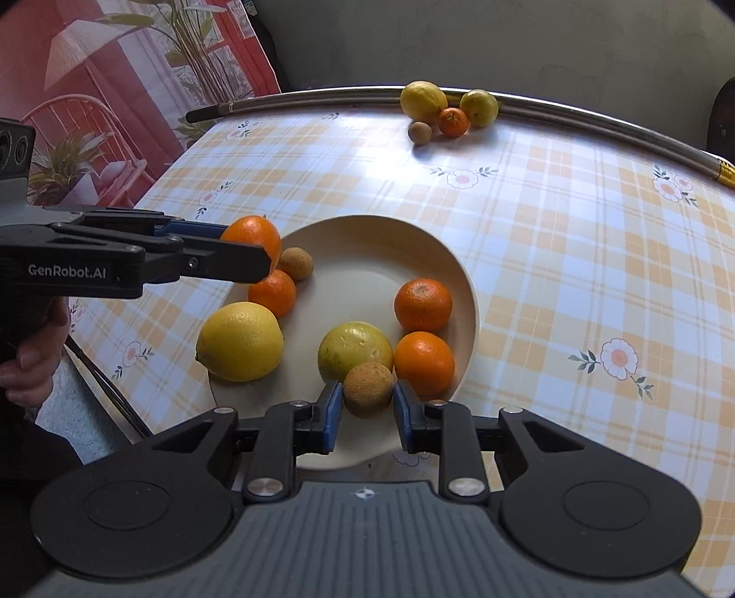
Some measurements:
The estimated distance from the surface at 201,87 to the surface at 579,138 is 945 millimeters.
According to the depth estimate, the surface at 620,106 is 882 millimeters from the camera.
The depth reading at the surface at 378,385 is 130 millimeters.
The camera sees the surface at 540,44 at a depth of 871 millimeters.
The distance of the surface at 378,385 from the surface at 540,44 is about 1397 millimeters.
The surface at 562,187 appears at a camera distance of 277 millimeters.
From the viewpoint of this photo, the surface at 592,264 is 228 millimeters away.
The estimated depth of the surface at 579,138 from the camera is 310 millimeters.
